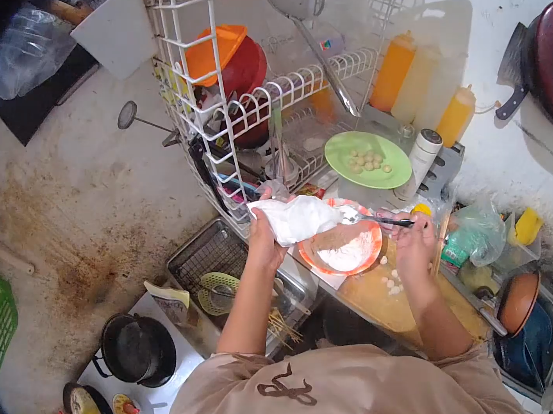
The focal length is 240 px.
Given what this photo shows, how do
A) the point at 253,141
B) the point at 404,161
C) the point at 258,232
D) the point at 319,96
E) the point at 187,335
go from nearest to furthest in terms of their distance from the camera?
the point at 258,232 → the point at 404,161 → the point at 253,141 → the point at 187,335 → the point at 319,96

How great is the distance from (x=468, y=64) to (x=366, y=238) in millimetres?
499

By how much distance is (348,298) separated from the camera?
469mm

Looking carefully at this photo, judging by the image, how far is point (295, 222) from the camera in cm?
40.1

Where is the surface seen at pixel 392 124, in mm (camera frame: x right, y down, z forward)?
(303, -232, 567)

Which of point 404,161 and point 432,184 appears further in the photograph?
point 432,184

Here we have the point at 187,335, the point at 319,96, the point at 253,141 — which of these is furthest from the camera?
the point at 319,96

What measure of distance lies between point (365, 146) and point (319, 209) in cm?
24.8

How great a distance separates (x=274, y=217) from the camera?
0.411m

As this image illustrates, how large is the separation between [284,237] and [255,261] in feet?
0.211

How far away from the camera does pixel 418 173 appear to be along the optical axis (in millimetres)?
525

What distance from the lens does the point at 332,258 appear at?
525 millimetres

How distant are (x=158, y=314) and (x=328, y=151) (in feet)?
2.199

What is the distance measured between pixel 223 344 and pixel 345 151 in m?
0.480

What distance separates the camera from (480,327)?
0.367m

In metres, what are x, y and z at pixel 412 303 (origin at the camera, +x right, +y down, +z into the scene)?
(0.221, 0.162, 0.328)

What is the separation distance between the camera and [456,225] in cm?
50.2

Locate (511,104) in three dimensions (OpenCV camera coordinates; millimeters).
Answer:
(491, -244, 293)

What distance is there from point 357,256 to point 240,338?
31.3 cm

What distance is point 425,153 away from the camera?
1.555 feet

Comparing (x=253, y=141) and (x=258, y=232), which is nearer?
(x=258, y=232)

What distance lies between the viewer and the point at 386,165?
489 mm

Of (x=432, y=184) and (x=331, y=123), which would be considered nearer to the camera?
(x=432, y=184)
